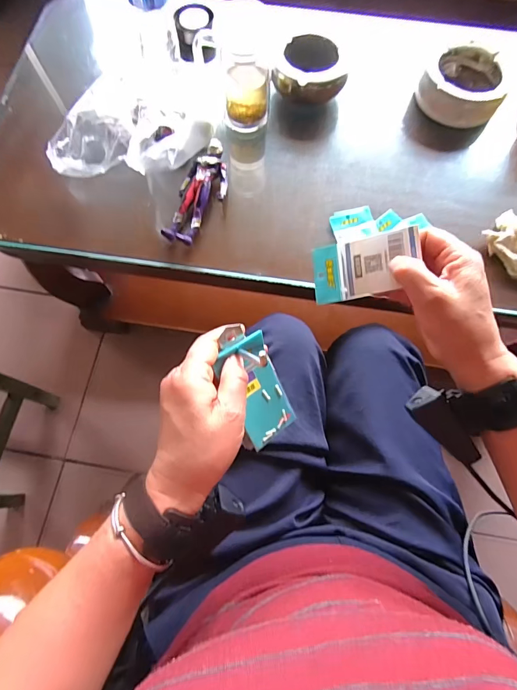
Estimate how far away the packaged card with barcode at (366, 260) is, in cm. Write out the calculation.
Edge pixels: (313, 277), (421, 255)
Actual size ≈ 10.1 cm
Apparent size = sqrt((421 - 313)^2 + (277 - 255)^2) = 110 px
Focal length ≈ 370 px
Depth = focal length * actual size / apparent size = 370 * 10.1 / 110 = 34.0 cm
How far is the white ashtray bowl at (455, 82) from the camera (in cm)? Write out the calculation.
Edge pixels: (415, 90), (508, 90)
Actual size ≈ 15.5 cm
Apparent size = 508 - 415 = 93 px
Depth = focal length * actual size / apparent size = 370 * 15.5 / 93 = 61.7 cm
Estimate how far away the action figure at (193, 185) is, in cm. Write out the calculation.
Edge pixels: (221, 143), (169, 241)
Actual size ≈ 16.8 cm
Apparent size = sqrt((221 - 169)^2 + (241 - 143)^2) = 111 px
Depth = focal length * actual size / apparent size = 370 * 16.8 / 111 = 56.0 cm
